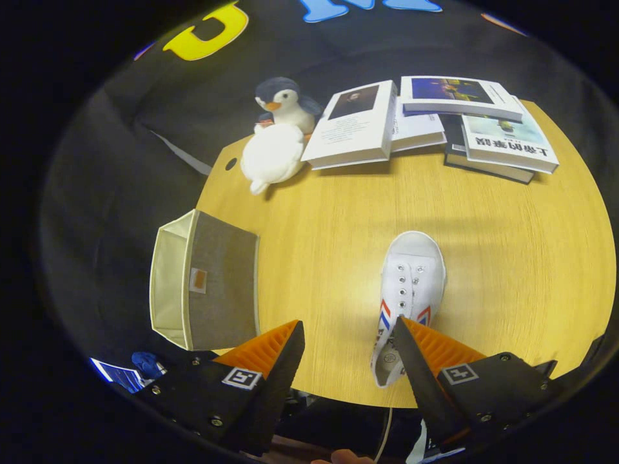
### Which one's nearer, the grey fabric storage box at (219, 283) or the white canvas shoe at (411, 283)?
the white canvas shoe

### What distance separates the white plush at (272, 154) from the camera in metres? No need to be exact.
approximately 0.41 meters

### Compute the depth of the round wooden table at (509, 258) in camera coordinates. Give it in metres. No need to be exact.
approximately 0.20 meters

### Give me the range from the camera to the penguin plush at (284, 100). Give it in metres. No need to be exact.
approximately 0.37 meters

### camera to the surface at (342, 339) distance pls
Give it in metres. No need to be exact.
approximately 0.29 meters

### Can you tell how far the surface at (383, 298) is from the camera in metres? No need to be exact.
approximately 0.24 meters

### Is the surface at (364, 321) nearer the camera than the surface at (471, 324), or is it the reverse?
the surface at (471, 324)

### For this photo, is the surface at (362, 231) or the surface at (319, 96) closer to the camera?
the surface at (362, 231)

